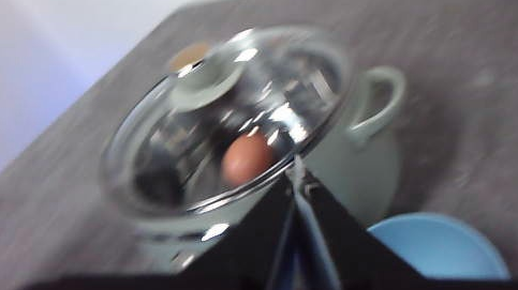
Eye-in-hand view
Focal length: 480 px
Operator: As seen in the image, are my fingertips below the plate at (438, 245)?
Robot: No.
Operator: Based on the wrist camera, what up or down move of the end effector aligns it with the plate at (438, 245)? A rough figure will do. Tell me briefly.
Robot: Go 156 mm down.
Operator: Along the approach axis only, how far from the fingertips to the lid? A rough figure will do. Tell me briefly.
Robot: 353 mm in the pointing direction.
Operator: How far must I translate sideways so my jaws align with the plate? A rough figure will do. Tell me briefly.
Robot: Roughly 100 mm to the right.
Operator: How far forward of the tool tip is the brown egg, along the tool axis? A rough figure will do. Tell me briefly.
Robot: The brown egg: 272 mm.
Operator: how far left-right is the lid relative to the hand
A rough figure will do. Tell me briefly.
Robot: Probably 75 mm to the left.
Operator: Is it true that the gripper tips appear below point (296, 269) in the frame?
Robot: No.
